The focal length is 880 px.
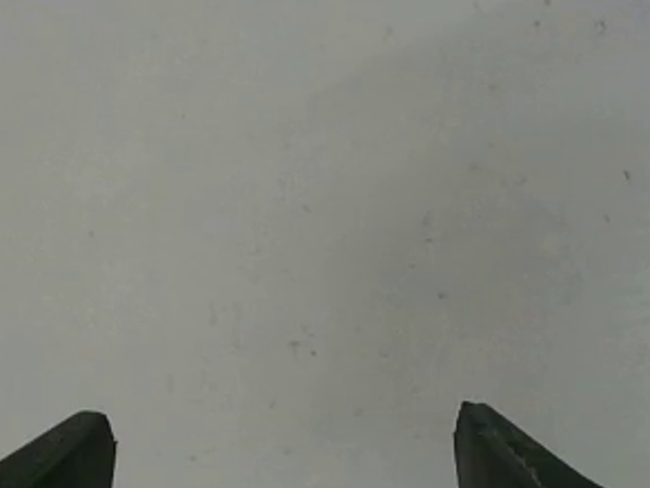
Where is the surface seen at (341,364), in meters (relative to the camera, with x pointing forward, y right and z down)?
(0.258, 0.005, 0.036)

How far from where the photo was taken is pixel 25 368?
1.080ft

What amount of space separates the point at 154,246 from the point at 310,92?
7.6cm

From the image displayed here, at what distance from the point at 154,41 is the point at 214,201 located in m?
0.074

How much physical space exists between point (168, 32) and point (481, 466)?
0.245 m

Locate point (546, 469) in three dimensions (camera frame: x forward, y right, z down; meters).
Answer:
(0.109, 0.028, 0.028)

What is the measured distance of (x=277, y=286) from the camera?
0.276 metres

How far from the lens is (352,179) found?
271mm

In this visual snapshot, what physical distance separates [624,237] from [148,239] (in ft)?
0.533

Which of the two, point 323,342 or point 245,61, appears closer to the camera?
point 323,342

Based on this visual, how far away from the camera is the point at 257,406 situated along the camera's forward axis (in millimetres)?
269

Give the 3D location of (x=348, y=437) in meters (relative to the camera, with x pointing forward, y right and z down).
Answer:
(0.250, 0.007, 0.056)

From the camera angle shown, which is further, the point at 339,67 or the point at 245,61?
the point at 245,61

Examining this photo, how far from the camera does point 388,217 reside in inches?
10.29

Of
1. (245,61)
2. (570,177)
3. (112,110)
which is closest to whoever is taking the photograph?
(570,177)

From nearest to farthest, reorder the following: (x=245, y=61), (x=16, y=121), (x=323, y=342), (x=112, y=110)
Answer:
1. (x=323, y=342)
2. (x=245, y=61)
3. (x=112, y=110)
4. (x=16, y=121)

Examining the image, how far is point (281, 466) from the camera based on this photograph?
10.19 inches

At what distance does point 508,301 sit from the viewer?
235 mm

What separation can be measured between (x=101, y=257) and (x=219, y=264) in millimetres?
56

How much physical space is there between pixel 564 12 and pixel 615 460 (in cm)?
12.2

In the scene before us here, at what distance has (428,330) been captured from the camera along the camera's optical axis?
0.246 m

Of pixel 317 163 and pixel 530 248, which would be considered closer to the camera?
pixel 530 248

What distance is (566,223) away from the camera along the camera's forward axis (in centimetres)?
23.2
